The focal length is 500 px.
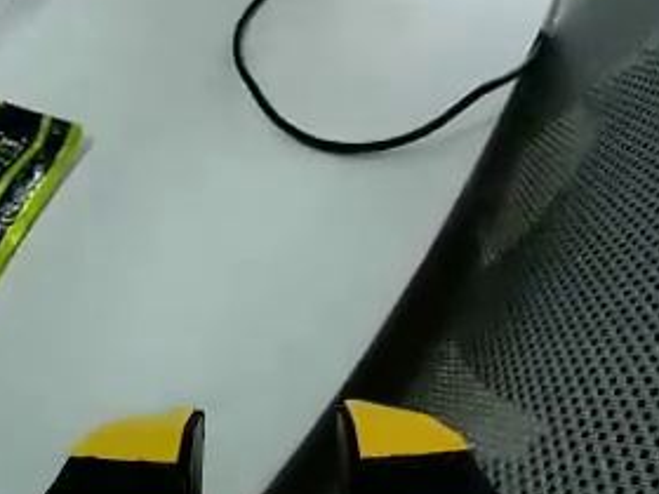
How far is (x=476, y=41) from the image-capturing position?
234mm

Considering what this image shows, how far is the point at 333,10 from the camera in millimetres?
249

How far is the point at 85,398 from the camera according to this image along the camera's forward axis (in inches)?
6.44

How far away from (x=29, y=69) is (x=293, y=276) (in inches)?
8.29

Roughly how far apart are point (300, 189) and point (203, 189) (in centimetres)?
4.0

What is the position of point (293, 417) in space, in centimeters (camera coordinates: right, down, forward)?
(-1.1, 5.8, 16.1)

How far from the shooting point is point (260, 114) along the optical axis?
21.8cm

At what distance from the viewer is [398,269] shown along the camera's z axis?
0.183 meters

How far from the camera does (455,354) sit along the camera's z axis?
183mm

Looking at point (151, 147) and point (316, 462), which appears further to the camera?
point (151, 147)

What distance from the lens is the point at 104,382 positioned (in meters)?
0.166

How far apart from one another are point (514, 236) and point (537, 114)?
6.4 centimetres

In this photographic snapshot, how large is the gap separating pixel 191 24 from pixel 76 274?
0.504ft

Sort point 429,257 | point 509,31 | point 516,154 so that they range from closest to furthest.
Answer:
point 429,257 < point 516,154 < point 509,31

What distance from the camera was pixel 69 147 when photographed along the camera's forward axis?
21.0 cm

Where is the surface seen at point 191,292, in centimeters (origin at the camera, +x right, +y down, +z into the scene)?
(-5.1, 1.8, 18.1)

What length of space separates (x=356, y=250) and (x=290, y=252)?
0.025 metres

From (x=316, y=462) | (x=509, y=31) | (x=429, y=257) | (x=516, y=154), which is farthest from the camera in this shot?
(x=509, y=31)

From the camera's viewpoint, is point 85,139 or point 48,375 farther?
point 85,139

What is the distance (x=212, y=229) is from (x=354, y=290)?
6.1cm

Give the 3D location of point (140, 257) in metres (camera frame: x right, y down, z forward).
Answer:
(-0.075, 0.005, 0.188)

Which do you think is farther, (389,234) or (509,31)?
(509,31)

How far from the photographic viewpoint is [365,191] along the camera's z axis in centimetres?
19.8
